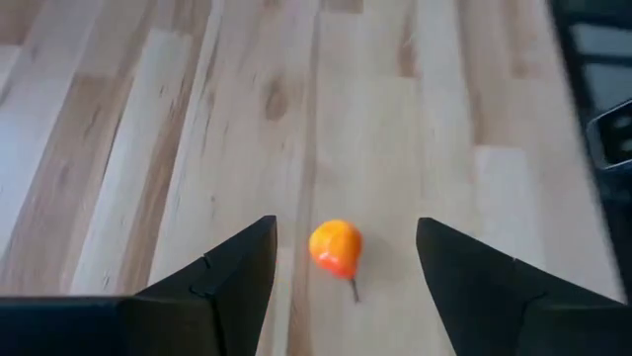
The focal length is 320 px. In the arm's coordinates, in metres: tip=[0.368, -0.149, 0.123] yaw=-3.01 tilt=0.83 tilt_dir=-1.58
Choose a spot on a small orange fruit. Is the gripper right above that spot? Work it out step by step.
Small orange fruit: at (336, 247)
Where the gripper would land: (310, 285)
Error right in the picture ≈ 0.011 m
Error up in the picture ≈ 0.017 m
Picture right, in the arm's axes = (cos(yaw), sin(yaw)) = (cos(-3.01), sin(-3.01)) = (-0.991, -0.131)
Picture up, in the arm's axes = (-sin(yaw), cos(yaw)) = (0.131, -0.991)
Move = error right * picture right + error up * picture up = 0.011 * (-0.991, -0.131) + 0.017 * (0.131, -0.991) = (-0.009, -0.018) m
Target = tip + move = (0.368, -0.149) + (-0.009, -0.018) = (0.359, -0.167) m
Length of the move = sqrt((-0.009)^2 + (-0.018)^2) = 0.02012 m
Lined up (within 0.02 m)? 0.02012 >= 0.02, so no
